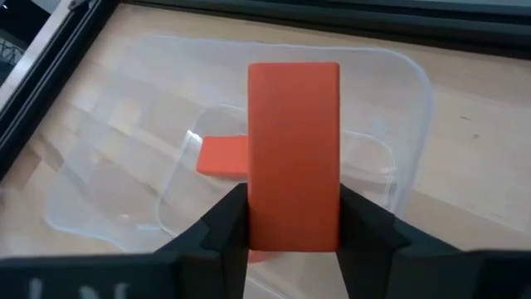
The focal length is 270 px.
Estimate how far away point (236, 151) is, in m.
0.189
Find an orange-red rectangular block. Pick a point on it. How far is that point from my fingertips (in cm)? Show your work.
Where the fingertips would meet: pixel (290, 192), depth: about 10.9 cm
Orange-red rectangular block: pixel (294, 88), depth: about 8.5 cm
Ahead = object depth - fingertip depth = 8.5 - 10.9 = -2.4 cm
Right of the fingertips: about -0.1 cm
Down from the fingertips: about -3.7 cm
Distance = sqrt(ahead^2 + right^2 + down^2) = sqrt((-2.4)^2 + (-0.1)^2 + (-3.7)^2) = 4.4 cm
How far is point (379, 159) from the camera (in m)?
0.169
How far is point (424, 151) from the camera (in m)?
0.160
